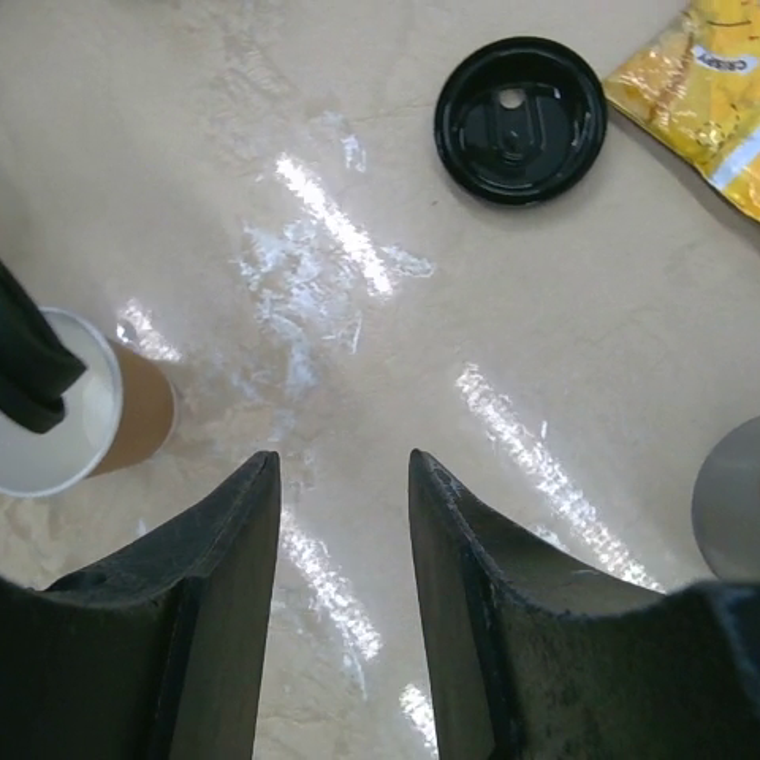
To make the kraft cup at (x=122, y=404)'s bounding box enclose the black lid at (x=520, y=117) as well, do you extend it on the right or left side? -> right
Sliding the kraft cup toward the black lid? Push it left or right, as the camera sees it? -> right
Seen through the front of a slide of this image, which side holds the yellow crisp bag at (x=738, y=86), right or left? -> right
